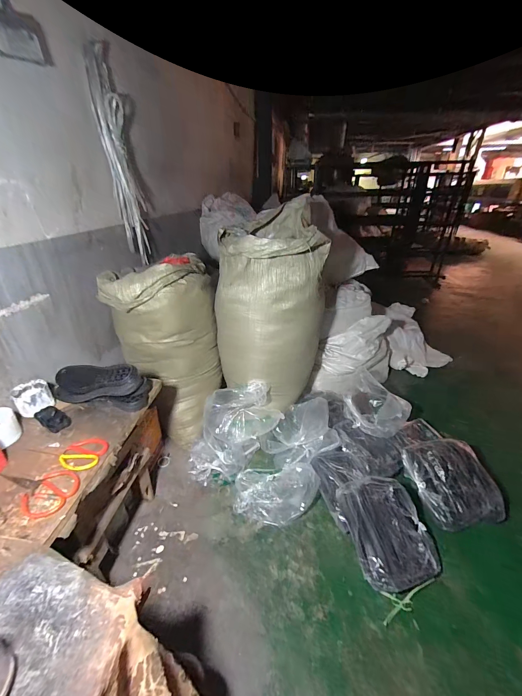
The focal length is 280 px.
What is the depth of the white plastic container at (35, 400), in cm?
82.5
